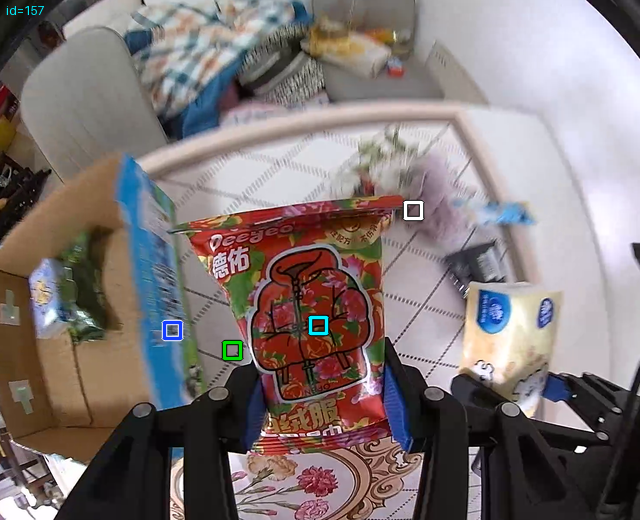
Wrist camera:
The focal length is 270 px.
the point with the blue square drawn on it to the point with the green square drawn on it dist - 6.8 cm
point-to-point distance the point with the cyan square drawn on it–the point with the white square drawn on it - 20.9 cm
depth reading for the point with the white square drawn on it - 26.1 cm
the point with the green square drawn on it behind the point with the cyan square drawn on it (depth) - 15.6 cm
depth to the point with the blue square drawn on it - 19.9 cm
